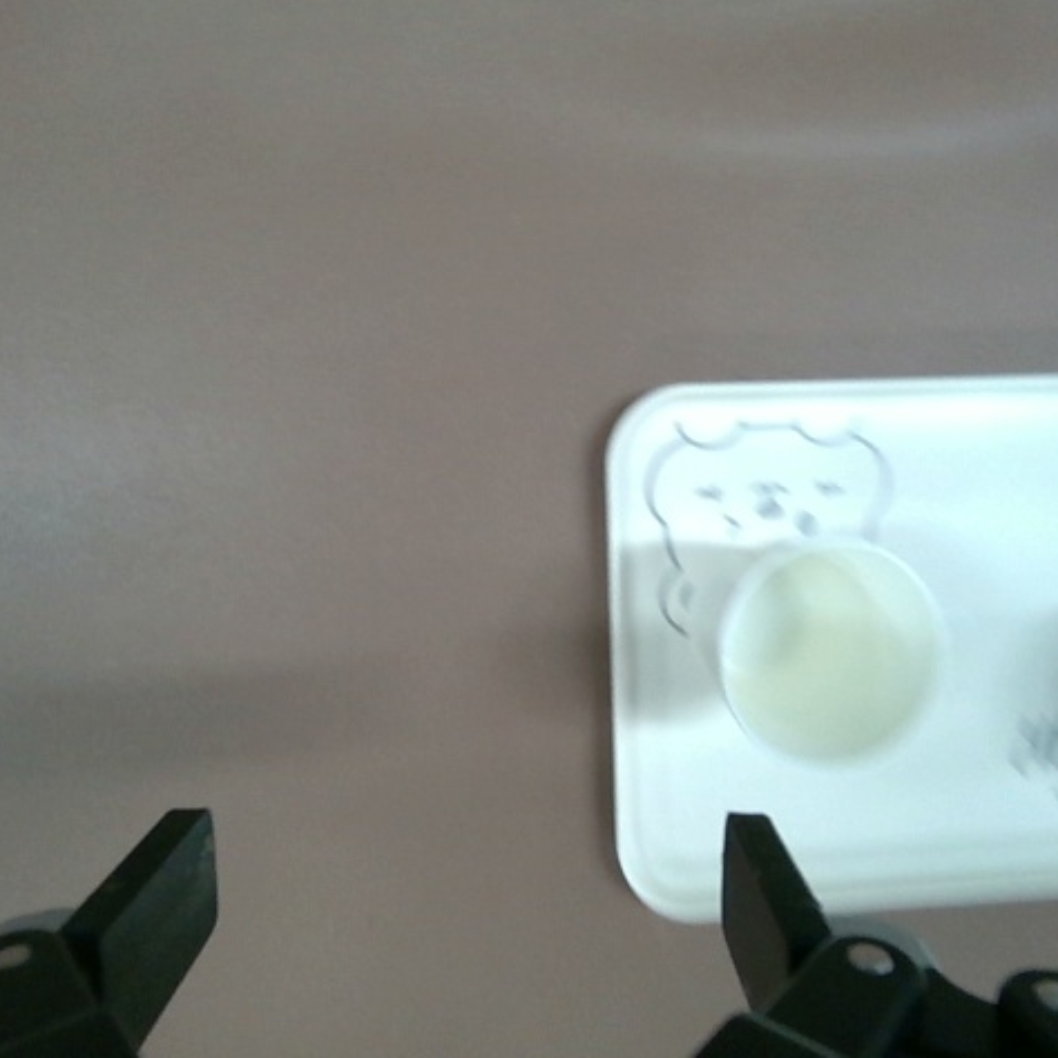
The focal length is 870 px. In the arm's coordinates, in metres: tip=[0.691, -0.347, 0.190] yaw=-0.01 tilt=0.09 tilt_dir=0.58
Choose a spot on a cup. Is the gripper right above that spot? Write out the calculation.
Cup: at (820, 643)
Spot straight below the gripper: (465, 665)
Error right in the image ≈ 0.149 m
Error up in the image ≈ 0.004 m
Image right, in the arm's axes = (cos(yaw), sin(yaw)) = (cos(-0.01), sin(-0.01)) = (1.000, -0.010)
Image up, in the arm's axes = (-sin(yaw), cos(yaw)) = (0.010, 1.000)
Move = error right × image right + error up × image up = 0.149 × (1.000, -0.010) + 0.004 × (0.010, 1.000) = (0.149, 0.003) m
Goal = tip + move = (0.691, -0.347) + (0.149, 0.003) = (0.840, -0.344) m
Length of the move = √(0.149² + 0.003²) = 0.149 m
Lined up (within 0.02 m)? 0.149 ≥ 0.02, so no
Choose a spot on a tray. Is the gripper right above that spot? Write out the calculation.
Tray: at (1054, 505)
Spot straight below the gripper: (465, 665)
Error right in the image ≈ 0.253 m
Error up in the image ≈ 0.061 m
Image right, in the arm's axes = (cos(yaw), sin(yaw)) = (cos(-0.01), sin(-0.01)) = (1.000, -0.010)
Image up, in the arm's axes = (-sin(yaw), cos(yaw)) = (0.010, 1.000)
Move = error right × image right + error up × image up = 0.253 × (1.000, -0.010) + 0.061 × (0.010, 1.000) = (0.254, 0.058) m
Goal = tip + move = (0.691, -0.347) + (0.254, 0.058) = (0.945, -0.289) m
Length of the move = √(0.254² + 0.058²) = 0.261 m
Lined up (within 0.02 m)? 0.261 ≥ 0.02, so no
